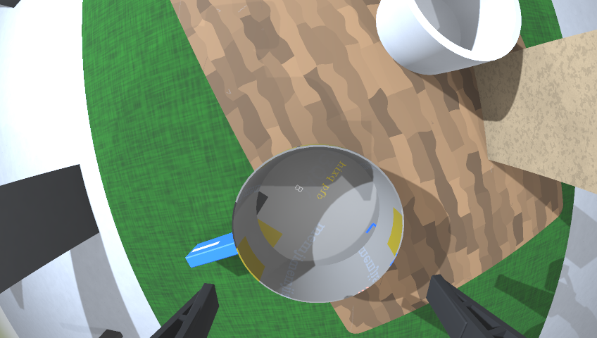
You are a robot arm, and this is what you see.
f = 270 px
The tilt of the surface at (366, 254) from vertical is 14 deg.
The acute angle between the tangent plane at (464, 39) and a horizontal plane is 87 deg.
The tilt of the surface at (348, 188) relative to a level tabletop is 0 deg.
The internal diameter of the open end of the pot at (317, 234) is 4.2 in.
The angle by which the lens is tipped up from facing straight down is 11 deg.
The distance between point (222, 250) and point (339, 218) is 3.7 in.
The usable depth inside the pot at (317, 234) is 1.6 in.
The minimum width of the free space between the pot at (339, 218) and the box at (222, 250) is 0.3 in.
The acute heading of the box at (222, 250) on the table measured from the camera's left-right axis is 23 deg.
